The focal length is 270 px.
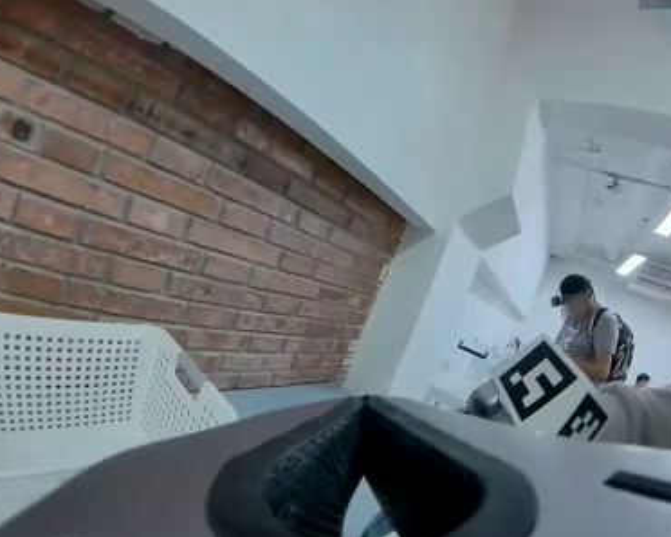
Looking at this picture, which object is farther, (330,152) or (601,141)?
(601,141)

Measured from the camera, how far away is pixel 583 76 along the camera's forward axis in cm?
73.4

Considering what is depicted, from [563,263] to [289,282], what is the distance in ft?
20.007

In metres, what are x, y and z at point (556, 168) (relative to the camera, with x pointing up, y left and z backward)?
(1.148, -2.472, -2.401)

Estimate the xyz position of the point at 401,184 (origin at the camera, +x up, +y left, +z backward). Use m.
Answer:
(0.230, -0.177, -0.708)

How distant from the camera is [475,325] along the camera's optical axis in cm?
219.2

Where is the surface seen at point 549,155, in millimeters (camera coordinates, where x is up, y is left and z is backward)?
(1225, -2265, -2283)

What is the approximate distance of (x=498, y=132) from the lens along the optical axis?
82.8 centimetres

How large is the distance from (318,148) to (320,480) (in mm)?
701

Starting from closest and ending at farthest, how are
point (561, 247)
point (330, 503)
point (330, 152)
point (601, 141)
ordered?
point (330, 503) < point (330, 152) < point (601, 141) < point (561, 247)

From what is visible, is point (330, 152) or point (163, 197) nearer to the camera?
point (163, 197)

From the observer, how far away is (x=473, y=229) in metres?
0.978

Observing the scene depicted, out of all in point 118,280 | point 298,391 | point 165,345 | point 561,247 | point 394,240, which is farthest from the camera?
point 561,247

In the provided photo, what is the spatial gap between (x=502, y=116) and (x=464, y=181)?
1.000 ft

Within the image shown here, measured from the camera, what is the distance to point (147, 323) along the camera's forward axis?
1.664 feet

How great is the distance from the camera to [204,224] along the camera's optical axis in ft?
1.768

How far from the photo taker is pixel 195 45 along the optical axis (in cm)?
33.6

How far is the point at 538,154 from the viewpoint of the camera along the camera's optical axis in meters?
0.951

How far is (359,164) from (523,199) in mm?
746

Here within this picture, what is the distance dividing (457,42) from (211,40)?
0.808 metres

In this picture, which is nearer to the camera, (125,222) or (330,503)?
(330,503)

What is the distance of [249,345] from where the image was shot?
702mm

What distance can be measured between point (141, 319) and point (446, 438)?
2.008 ft
